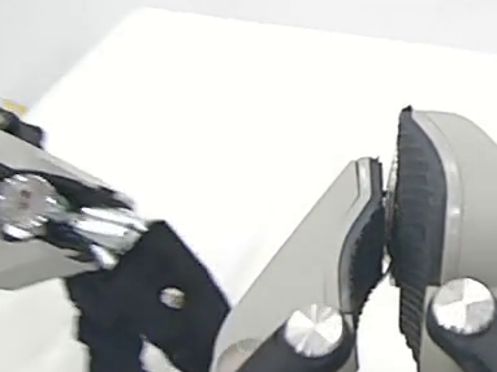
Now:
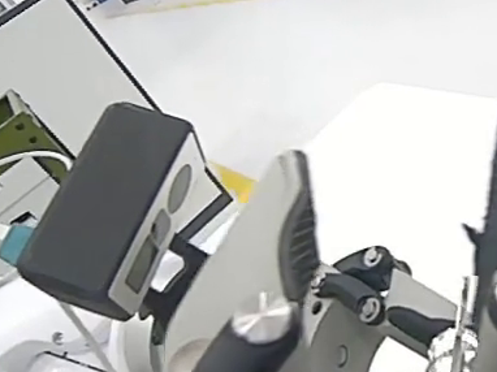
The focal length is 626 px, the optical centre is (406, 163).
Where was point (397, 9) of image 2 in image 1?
out of view
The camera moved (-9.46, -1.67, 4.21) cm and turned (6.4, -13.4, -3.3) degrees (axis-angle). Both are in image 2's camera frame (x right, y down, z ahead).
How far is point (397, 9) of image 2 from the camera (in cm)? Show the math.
Match in image 1: out of view, so can't triangulate
Estimated depth ≈ 296.4 cm
